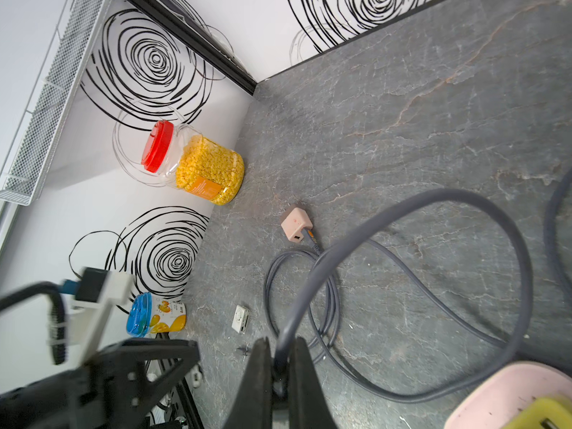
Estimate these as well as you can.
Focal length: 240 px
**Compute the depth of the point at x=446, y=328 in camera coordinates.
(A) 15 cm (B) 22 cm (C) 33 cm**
(B)

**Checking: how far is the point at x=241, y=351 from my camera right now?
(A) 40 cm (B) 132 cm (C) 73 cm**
(A)

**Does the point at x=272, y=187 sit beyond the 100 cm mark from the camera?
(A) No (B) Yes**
(A)

